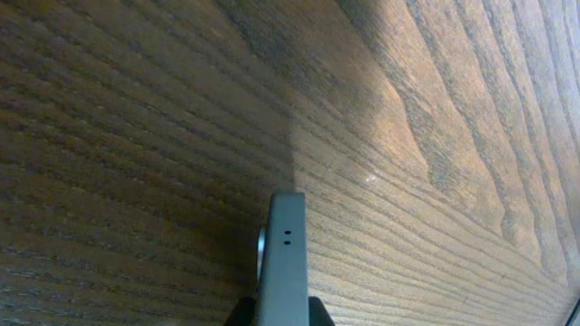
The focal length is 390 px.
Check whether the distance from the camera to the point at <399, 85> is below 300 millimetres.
yes
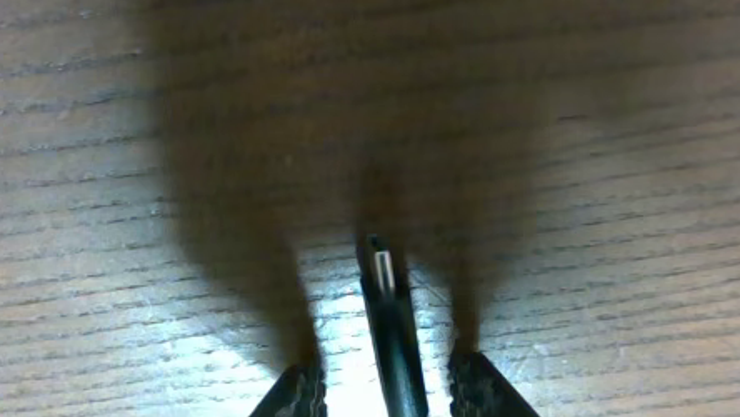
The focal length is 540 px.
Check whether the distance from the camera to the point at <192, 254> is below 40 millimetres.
no
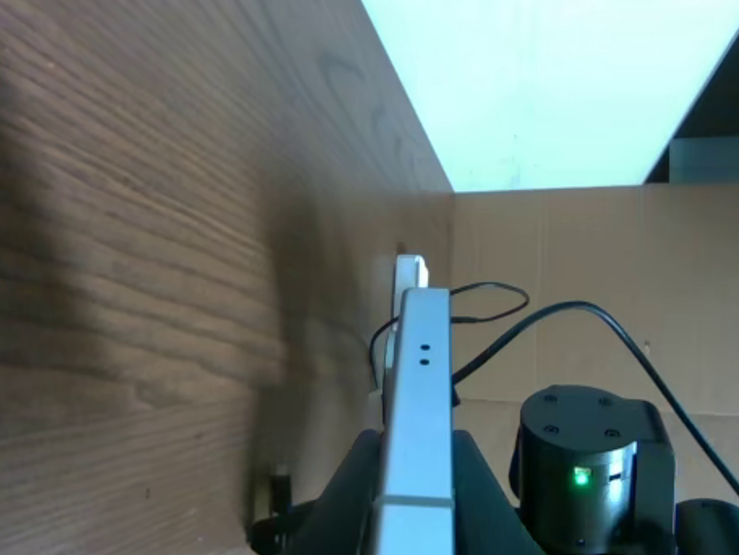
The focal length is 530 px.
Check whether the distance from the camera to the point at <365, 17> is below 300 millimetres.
no
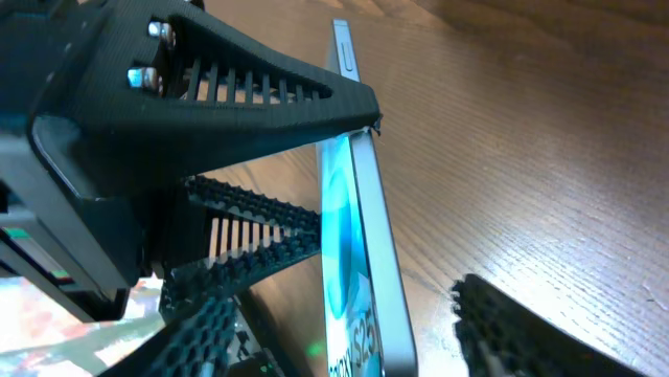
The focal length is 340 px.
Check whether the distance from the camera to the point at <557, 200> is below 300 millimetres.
yes
